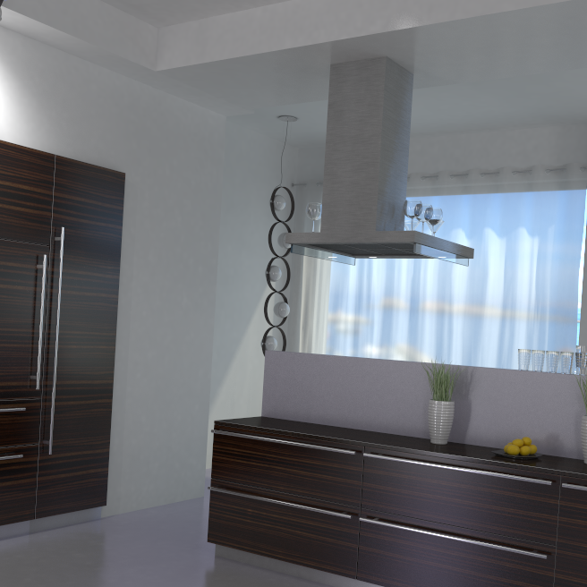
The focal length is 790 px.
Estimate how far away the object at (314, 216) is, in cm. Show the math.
Edge pixels: (313, 202), (313, 232)
True span: about 20.4 cm
Span in the image = 232 - 202 = 30 px
Depth = focal length * true span / span in the image = 790 * 20.4 / 30 = 537.2 cm
